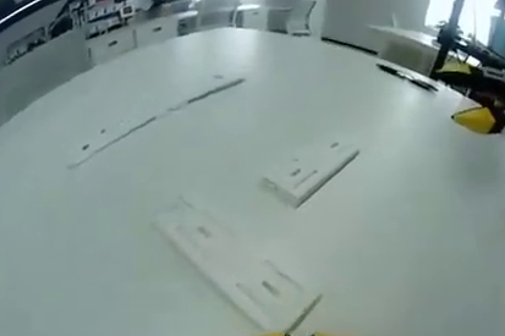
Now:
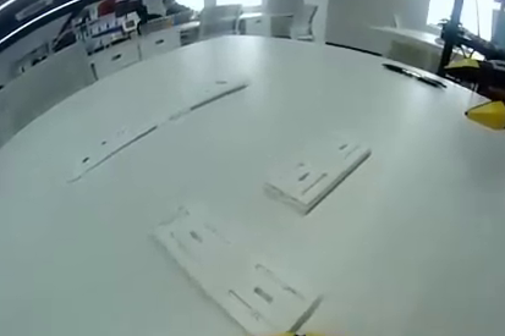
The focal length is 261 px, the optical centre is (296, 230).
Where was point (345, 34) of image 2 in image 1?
[342, 31]
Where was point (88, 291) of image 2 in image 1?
[90, 276]
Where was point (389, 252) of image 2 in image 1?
[375, 246]
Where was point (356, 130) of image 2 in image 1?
[348, 129]
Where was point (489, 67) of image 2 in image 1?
[480, 74]
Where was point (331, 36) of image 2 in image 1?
[328, 31]
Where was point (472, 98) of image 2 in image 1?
[462, 102]
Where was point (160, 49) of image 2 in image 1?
[157, 37]
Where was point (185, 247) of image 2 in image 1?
[185, 235]
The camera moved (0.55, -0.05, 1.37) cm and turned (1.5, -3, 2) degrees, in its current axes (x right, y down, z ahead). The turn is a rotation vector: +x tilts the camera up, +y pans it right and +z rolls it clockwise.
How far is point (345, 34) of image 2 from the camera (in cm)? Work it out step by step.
Same point in image 1: (342, 31)
Lens distortion: too large to triangulate
Depth by eye ≈ 349.8 cm
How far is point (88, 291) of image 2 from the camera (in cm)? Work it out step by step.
Same point in image 1: (90, 276)
Lens distortion: too large to triangulate
Depth by eye ≈ 13.3 cm
